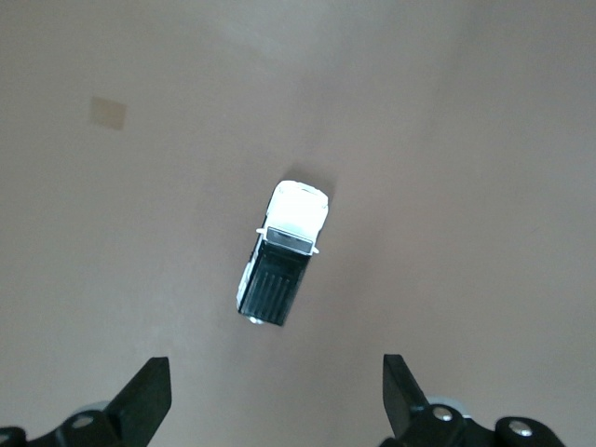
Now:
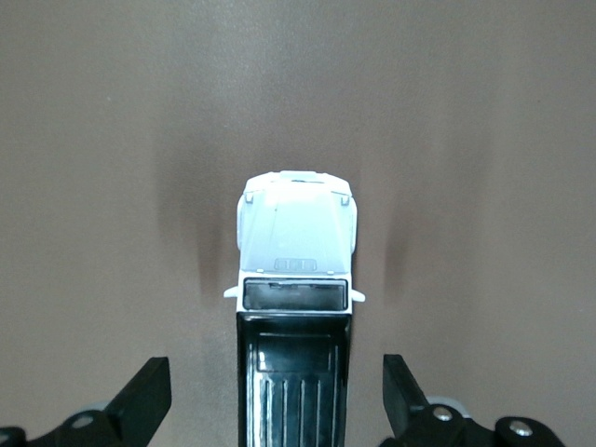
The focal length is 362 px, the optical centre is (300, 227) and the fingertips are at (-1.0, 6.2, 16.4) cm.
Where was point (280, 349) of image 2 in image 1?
[276, 261]
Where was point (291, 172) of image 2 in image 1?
[302, 184]
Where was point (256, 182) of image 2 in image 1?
[285, 183]
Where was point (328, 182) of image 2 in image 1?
[319, 195]
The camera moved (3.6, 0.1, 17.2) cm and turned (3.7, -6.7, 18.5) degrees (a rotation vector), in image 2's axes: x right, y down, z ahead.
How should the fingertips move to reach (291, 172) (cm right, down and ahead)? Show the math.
In image 1: (302, 184)
Lens distortion: small
Corrected for the turn = (302, 184) rotated by (-3.7, 6.7, -18.5) degrees = (334, 202)
Parallax in x = 334 − 291 = 43 px
Pixels from centre = 334 − 300 = 34 px
Depth = (focal length × move right − pixels from centre × move ahead) ÷ parallax = (362 × 3.6 − 34 × 17.2) ÷ 43 = (1303.2 − 584.8) ÷ 43 = 718.4 ÷ 43 = 16.7 cm
Right of the camera = (x − centre x) × depth ÷ focal length = (291 − 300) × 16.7 ÷ 362 = -0.4 cm
Down from the camera = (y − centre y) × depth ÷ focal length = (172 − 227) × 16.7 ÷ 362 = -2.5 cm
Offset = (right, down, depth) − fingertips = (-0.4, -2.5, 16.7) − (-1.0, 6.2, 16.4) = (0.6, -8.7, 0.3) cm
Between the fingers? no
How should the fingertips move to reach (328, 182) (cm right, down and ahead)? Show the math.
In image 1: (319, 195)
Lens distortion: small
Corrected for the turn = (319, 195) rotated by (-3.7, 6.7, -18.5) degrees = (353, 207)
Parallax in x = 353 − 328 = 25 px
Pixels from centre = 353 − 300 = 53 px
Depth = (focal length × move right − pixels from centre × move ahead) ÷ parallax = (362 × 3.6 − 53 × 17.2) ÷ 25 = (1303.2 − 911.6) ÷ 25 = 391.6 ÷ 25 = 15.7 cm
Right of the camera = (x − centre x) × depth ÷ focal length = (328 − 300) × 15.7 ÷ 362 = 1.2 cm
Down from the camera = (y − centre y) × depth ÷ focal length = (182 − 227) × 15.7 ÷ 362 = -2.0 cm
Offset = (right, down, depth) − fingertips = (1.2, -2.0, 15.7) − (-1.0, 6.2, 16.4) = (2.2, -8.2, -0.7) cm
Between the fingers? no
